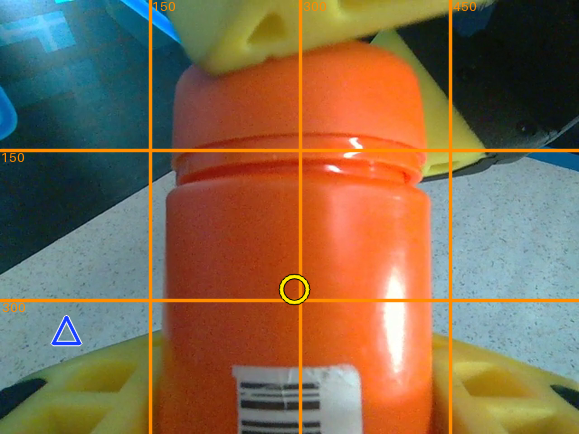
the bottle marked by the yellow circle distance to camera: 5 cm
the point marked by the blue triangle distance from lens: 36 cm
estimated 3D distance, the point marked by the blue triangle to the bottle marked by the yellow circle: 40 cm
